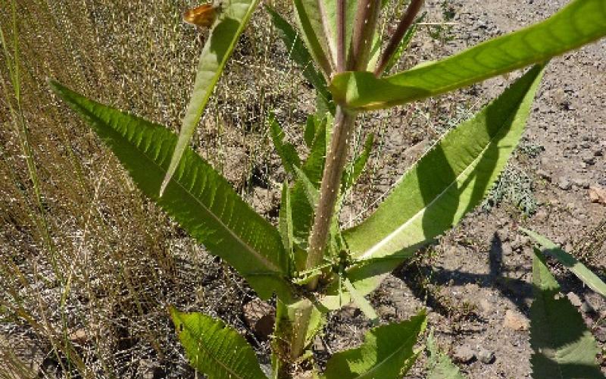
the green stem located at x=329, y=187 or pixel x=90, y=219 in front ... The green stem located at x=329, y=187
the lance-shaped leaf located at x=437, y=189 z-depth ... 80.5 cm
est. distance the green stem located at x=329, y=187 to the lance-shaped leaf located at x=437, y=189 ... 10.6 cm
pixel x=276, y=274 z-depth ... 84.3 cm
